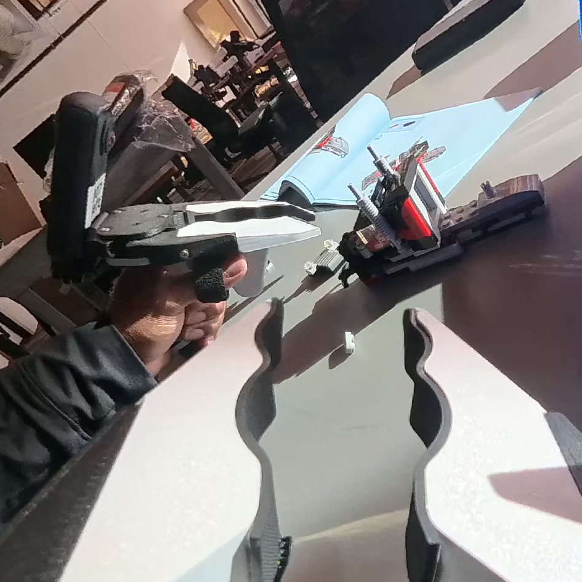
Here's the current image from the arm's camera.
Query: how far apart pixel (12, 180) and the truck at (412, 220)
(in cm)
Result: Approximately 273.1 cm.
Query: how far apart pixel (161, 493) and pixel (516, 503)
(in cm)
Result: Approximately 5.4 cm.
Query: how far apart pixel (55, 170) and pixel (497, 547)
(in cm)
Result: Approximately 36.0 cm.
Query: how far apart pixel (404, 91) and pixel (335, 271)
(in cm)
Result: Approximately 32.4 cm.
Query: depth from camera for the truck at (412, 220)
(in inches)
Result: The camera is 10.6 in from the truck at (412, 220).
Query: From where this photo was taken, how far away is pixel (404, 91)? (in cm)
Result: Around 59.8 cm.
